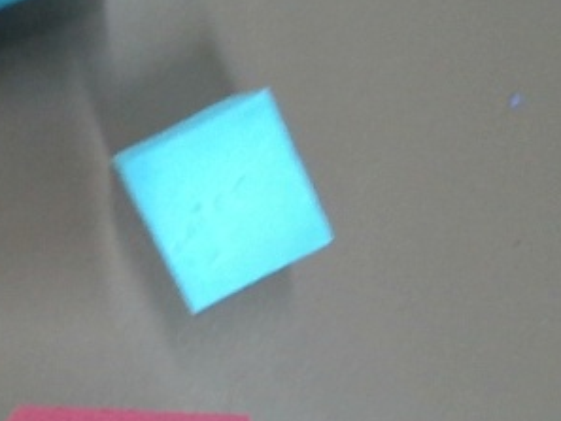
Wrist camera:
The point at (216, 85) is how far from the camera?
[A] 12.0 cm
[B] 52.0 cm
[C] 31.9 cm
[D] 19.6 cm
C
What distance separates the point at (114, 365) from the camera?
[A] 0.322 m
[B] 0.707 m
A
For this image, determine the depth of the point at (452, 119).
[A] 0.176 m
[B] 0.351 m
B
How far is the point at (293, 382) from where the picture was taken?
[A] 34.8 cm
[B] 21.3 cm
A
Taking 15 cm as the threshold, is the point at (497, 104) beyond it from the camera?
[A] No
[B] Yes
B
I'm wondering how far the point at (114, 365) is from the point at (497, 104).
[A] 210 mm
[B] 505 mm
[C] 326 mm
A
